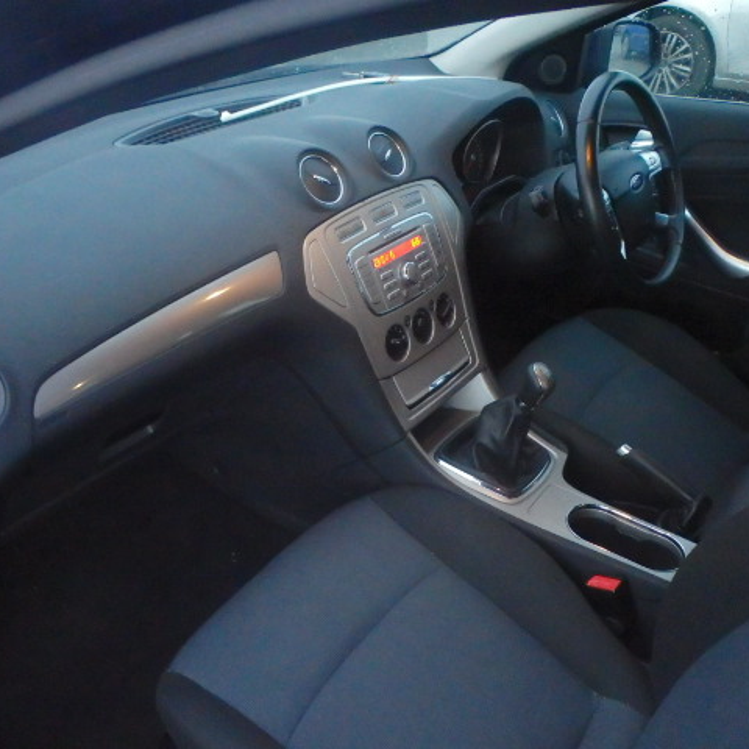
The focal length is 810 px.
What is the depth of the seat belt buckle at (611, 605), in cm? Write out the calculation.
Edges: (589, 576), (631, 629)
Actual size ≈ 9.1 cm
Apparent size = √((631 − 589)² + (629 − 576)²) = 68 px
Depth = focal length × actual size ÷ apparent size = 810 × 9.1 ÷ 68 = 108.4 cm
